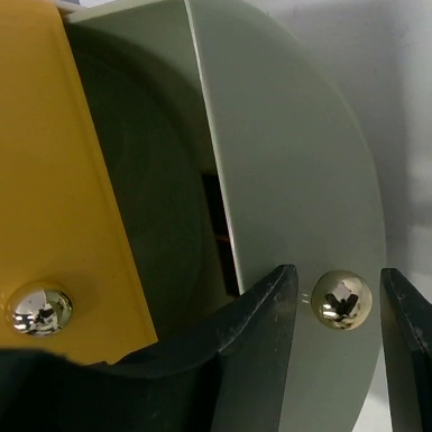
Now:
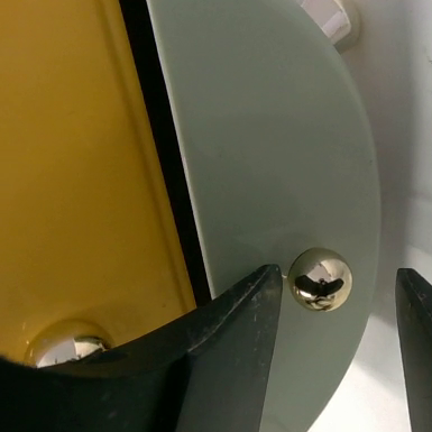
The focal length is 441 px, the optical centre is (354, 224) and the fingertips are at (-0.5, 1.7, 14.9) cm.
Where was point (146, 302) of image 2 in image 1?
[99, 272]
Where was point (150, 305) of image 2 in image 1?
[103, 275]
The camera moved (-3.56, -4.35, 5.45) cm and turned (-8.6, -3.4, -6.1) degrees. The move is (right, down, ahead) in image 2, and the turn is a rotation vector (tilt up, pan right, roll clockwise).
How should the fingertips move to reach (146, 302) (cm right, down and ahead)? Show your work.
Same point in image 1: (99, 272)
Lens distortion: small
Without the rotation = (99, 272) rotated by (8.6, 3.4, 6.1) degrees = (133, 180)
Parallax in y = 180 − 302 = -122 px
Pixels from centre = 180 − 224 = -44 px
Depth = (focal length × move down − pixels from centre × move ahead) / parallax = (441 × (-4.35) − (-44) × 5.45) / (-122) = (-1918.35 − (-239.8)) / (-122) = -1678.55 / (-122) = 13.8 cm
Right of the camera = (x − centre x) × depth / focal length = (146 − 354) × 13.8 / 441 = -6.5 cm
Down from the camera = (y − centre y) × depth / focal length = (302 − 224) × 13.8 / 441 = 2.4 cm
From the fingertips = (right, down, depth) − fingertips = (-6.5, 2.4, 13.8) − (-0.5, 1.7, 14.9) = (-6.0, 0.7, -1.1) cm
Would the fingertips close on that exact spot? no
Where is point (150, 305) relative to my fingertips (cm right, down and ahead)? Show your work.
Same point in image 1: (103, 275)
Lens distortion: small
Without the rotation = (103, 275) rotated by (8.6, 3.4, 6.1) degrees = (137, 183)
Parallax in y = 183 − 305 = -122 px
Pixels from centre = 183 − 224 = -41 px
Depth = (focal length × move down − pixels from centre × move ahead) / parallax = (441 × (-4.35) − (-41) × 5.45) / (-122) = (-1918.35 − (-223.45)) / (-122) = -1694.9 / (-122) = 13.9 cm
Right of the camera = (x − centre x) × depth / focal length = (150 − 354) × 13.9 / 441 = -6.4 cm
Down from the camera = (y − centre y) × depth / focal length = (305 − 224) × 13.9 / 441 = 2.6 cm
From the fingertips = (right, down, depth) − fingertips = (-6.4, 2.6, 13.9) − (-0.5, 1.7, 14.9) = (-5.9, 0.9, -1.0) cm
Would the fingertips close on that exact spot? no
